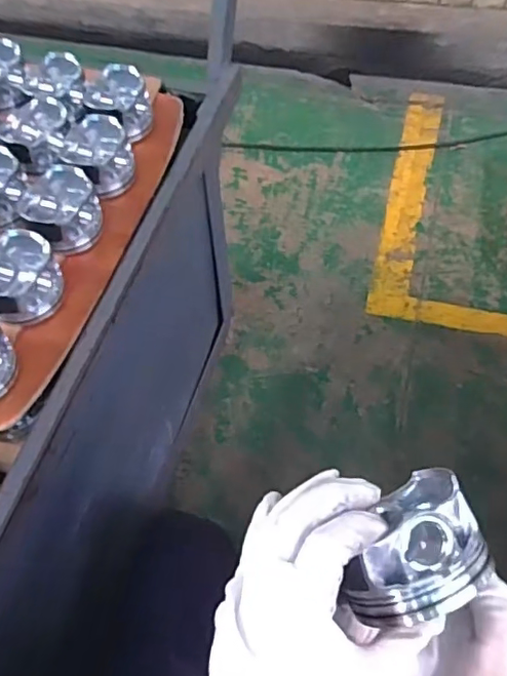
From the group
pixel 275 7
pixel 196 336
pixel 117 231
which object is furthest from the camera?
pixel 275 7

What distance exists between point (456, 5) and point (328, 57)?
42.4cm

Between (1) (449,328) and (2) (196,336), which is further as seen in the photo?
(1) (449,328)

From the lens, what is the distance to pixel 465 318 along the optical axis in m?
1.38

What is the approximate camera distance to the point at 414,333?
1354 mm

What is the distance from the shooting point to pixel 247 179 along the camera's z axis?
5.482 ft

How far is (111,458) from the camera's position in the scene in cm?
70.8

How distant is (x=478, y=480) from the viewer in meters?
1.19

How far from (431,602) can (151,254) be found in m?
0.47

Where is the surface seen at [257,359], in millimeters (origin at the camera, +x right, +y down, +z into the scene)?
(9, 52, 1332)

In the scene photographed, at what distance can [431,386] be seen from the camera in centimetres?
128.3

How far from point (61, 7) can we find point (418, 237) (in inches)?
64.63

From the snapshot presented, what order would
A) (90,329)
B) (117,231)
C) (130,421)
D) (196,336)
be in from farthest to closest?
(196,336) → (130,421) → (117,231) → (90,329)

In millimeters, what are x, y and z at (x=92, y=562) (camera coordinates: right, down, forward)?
(-194, 272, 682)

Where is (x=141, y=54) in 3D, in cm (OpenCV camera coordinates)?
(-39.7, -99.9, 211.9)

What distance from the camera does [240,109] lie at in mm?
1822

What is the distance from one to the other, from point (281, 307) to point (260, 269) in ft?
0.42

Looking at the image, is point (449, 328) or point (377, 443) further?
point (449, 328)

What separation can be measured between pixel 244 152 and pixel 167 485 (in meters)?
1.08

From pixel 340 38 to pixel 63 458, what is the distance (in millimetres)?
1885

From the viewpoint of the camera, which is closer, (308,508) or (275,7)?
(308,508)

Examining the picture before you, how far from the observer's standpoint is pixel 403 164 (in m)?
1.66

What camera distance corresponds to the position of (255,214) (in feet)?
5.24
